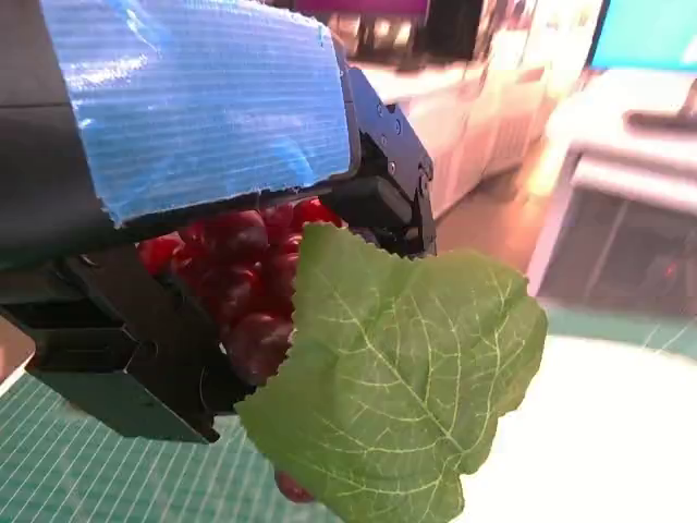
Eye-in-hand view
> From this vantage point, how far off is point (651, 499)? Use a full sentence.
The distance from the camera to point (651, 499) is 272 millimeters.
